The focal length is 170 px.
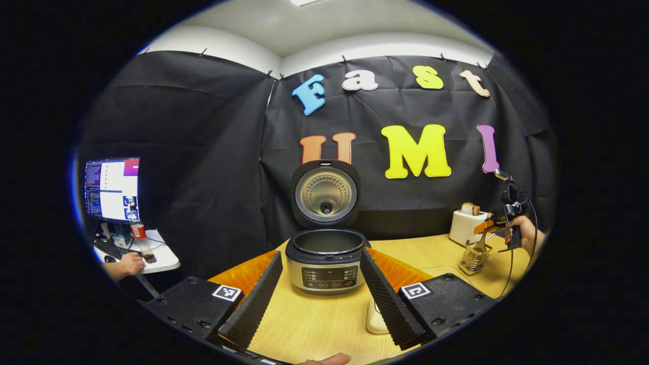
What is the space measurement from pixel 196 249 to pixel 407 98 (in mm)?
1454

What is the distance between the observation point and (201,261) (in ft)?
1.93

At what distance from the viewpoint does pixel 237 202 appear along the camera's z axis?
81.5cm

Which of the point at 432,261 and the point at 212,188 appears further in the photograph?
the point at 212,188

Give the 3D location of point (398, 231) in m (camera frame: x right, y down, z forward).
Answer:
(0.374, 0.269, 0.704)

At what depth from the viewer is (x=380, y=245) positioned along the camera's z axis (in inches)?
25.69

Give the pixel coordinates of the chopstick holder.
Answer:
(472, 258)

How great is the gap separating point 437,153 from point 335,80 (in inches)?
31.32

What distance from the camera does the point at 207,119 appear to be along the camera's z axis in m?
0.67

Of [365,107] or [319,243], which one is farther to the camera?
[365,107]

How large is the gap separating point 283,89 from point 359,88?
0.58 meters

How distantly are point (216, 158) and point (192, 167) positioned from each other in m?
0.16

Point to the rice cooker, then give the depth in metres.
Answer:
(325,263), 0.290 metres

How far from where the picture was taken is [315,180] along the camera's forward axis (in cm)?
48.9

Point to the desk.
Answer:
[314, 324]

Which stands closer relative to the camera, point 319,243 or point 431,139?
point 319,243

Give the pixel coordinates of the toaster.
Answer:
[465,226]

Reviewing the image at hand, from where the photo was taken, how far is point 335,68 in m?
0.85

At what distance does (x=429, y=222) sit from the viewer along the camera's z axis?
25.29 inches

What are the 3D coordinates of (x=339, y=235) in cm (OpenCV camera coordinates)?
(4.7, 16.8, 43.5)

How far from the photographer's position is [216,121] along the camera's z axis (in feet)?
2.35
